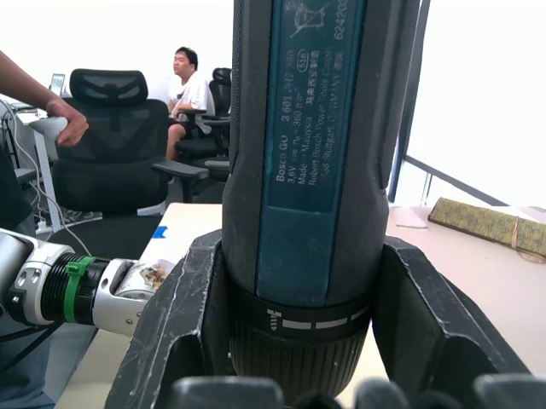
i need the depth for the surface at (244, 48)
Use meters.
0.062 m.

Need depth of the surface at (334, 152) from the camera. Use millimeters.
61 mm.

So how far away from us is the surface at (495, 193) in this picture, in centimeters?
93.6 cm.

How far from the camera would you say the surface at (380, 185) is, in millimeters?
66 mm.

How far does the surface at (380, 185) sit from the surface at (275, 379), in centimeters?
5.2 cm.

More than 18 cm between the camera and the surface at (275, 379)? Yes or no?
No.

